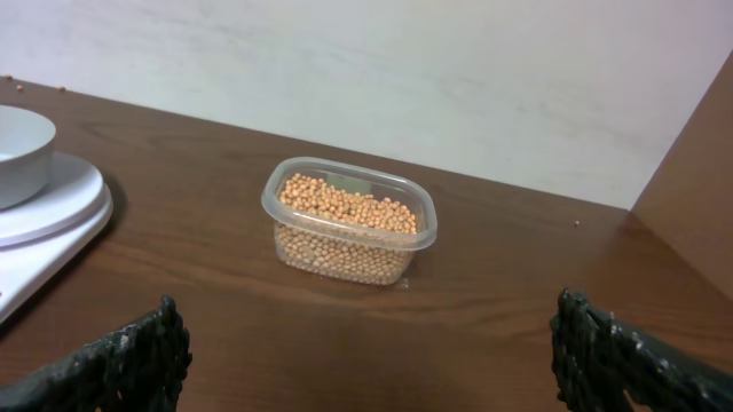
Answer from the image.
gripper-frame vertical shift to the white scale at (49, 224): 57 millimetres down.
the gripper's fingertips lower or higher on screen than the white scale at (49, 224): Lower.
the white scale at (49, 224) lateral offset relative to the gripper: 235 millimetres to the left.
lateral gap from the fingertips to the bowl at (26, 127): 279 millimetres to the left.
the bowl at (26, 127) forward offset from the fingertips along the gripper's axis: 229 millimetres.
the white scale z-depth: 275 millimetres.
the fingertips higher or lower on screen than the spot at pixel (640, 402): Higher.
